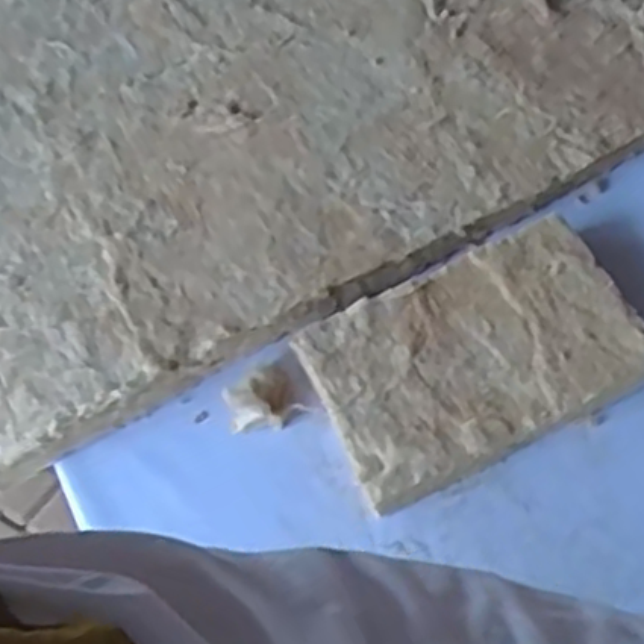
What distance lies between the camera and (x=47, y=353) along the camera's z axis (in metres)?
0.677

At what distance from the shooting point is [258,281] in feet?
2.252

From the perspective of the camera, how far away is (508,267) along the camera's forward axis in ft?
2.167

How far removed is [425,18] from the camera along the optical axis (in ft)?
2.729

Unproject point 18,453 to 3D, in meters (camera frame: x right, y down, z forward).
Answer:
(-0.195, 0.086, 0.644)

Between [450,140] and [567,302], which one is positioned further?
[450,140]

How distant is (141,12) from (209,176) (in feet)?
0.770

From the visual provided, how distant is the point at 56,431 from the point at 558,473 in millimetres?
330

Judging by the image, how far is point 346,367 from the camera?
2.088ft

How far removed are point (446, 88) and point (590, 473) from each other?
35.7cm

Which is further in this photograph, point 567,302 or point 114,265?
point 114,265

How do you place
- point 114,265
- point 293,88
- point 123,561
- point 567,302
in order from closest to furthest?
point 123,561 < point 567,302 < point 114,265 < point 293,88

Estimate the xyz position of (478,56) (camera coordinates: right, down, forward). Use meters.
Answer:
(0.137, -0.232, 0.798)

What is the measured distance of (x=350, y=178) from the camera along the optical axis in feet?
2.404

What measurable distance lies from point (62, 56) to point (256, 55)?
6.96 inches

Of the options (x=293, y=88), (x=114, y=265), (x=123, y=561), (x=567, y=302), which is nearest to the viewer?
(x=123, y=561)

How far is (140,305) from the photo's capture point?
0.689 m

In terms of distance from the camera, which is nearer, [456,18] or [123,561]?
[123,561]

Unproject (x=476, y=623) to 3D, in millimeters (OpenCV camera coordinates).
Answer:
(53, 104, 317)

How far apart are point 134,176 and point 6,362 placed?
17.8 cm

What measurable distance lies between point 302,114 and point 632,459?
39.3cm

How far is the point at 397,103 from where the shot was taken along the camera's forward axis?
776 mm

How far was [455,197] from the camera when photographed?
2.324ft
